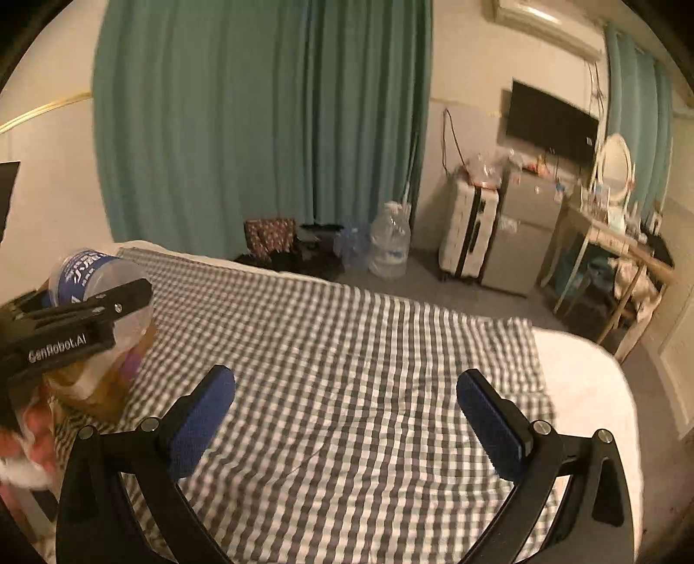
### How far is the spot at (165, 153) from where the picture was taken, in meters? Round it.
0.79 m

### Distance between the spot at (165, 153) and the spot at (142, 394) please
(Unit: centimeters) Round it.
96 cm

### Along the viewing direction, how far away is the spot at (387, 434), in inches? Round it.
11 in

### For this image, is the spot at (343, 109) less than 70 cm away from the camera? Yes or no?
No

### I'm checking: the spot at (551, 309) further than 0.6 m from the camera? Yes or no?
Yes

